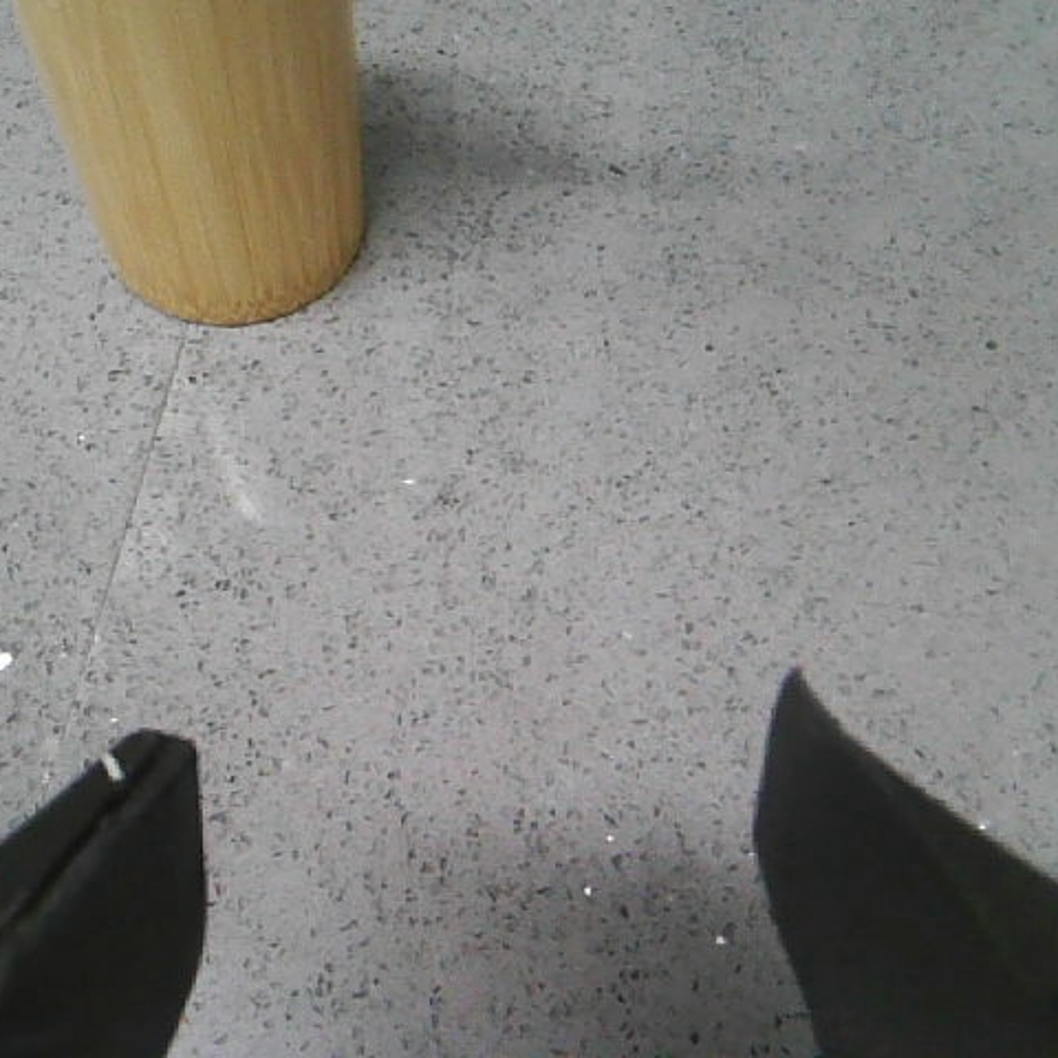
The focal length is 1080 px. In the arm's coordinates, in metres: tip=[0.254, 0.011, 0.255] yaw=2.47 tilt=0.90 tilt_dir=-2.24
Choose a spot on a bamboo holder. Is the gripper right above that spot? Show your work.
Bamboo holder: at (208, 144)
Where the gripper would land: (483, 984)
Gap right in the picture ≈ -0.061 m
Gap up in the picture ≈ 0.176 m
Picture right, in the arm's axes = (cos(yaw), sin(yaw)) = (cos(2.47), sin(2.47)) = (-0.783, 0.622)
Picture up, in the arm's axes = (-sin(yaw), cos(yaw)) = (-0.622, -0.783)
Move = gap right × picture right + gap up × picture up = -0.061 × (-0.783, 0.622) + 0.176 × (-0.622, -0.783) = (-0.062, -0.176) m
New position = tip + move = (0.254, 0.011) + (-0.062, -0.176) = (0.192, -0.165) m
Distance to move = √((-0.062)² + (-0.176)²) = 0.187 m
Lined up (within 0.02 m)? 0.187 ≥ 0.02, so no
